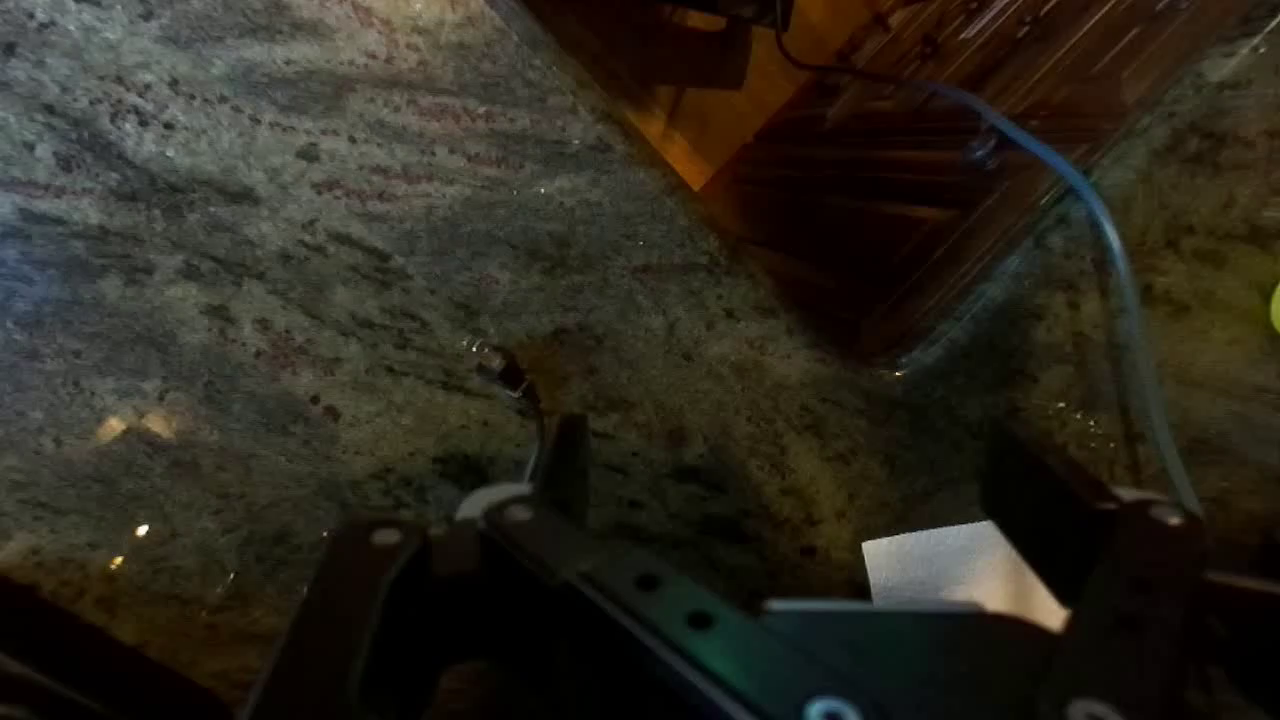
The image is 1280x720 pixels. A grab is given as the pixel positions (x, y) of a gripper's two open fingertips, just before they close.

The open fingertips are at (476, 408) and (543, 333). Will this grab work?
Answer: Yes

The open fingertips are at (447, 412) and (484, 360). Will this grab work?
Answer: No

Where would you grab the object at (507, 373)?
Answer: [[491, 395], [530, 346]]

